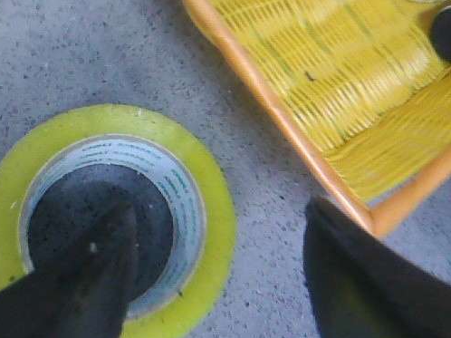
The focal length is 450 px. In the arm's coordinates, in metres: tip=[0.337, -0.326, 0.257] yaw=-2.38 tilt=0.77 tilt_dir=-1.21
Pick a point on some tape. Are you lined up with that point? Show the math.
Tape: pixel (124, 135)
Going straight down, the gripper lands at: (118, 266)
Error right in the picture ≈ -0.012 m
Error up in the picture ≈ 0.057 m
Picture right, in the arm's axes = (cos(yaw), sin(yaw)) = (cos(-2.38), sin(-2.38)) = (-0.724, -0.690)
Picture up, in the arm's axes = (-sin(yaw), cos(yaw)) = (0.690, -0.724)
Move = error right × picture right + error up × picture up = -0.012 × (-0.724, -0.690) + 0.057 × (0.690, -0.724) = (0.048, -0.033) m
Goal = tip + move = (0.337, -0.326) + (0.048, -0.033) = (0.385, -0.359) m
Length of the move = √(0.048² + (-0.033)²) = 0.058 m
Lined up (within 0.02 m)? 0.058 ≥ 0.02, so no
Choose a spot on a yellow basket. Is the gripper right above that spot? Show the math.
Yellow basket: pixel (331, 51)
Going straight down, the gripper lands at: (118, 266)
Error right in the picture ≈ 0.139 m
Error up in the picture ≈ 0.156 m
Picture right, in the arm's axes = (cos(yaw), sin(yaw)) = (cos(-2.38), sin(-2.38)) = (-0.724, -0.690)
Picture up, in the arm's axes = (-sin(yaw), cos(yaw)) = (0.690, -0.724)
Move = error right × picture right + error up × picture up = 0.139 × (-0.724, -0.690) + 0.156 × (0.690, -0.724) = (0.007, -0.209) m
Goal = tip + move = (0.337, -0.326) + (0.007, -0.209) = (0.344, -0.535) m
Length of the move = √(0.007² + (-0.209)²) = 0.209 m
Lined up (within 0.02 m)? 0.209 ≥ 0.02, so no
